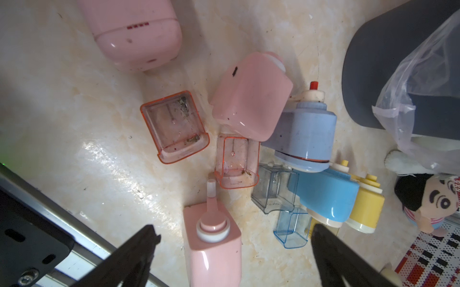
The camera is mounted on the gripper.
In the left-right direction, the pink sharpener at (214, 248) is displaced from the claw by 18 millimetres left.
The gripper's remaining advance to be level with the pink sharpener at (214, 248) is 32 millimetres.
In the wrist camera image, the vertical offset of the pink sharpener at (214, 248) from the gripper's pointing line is 66 millimetres down.
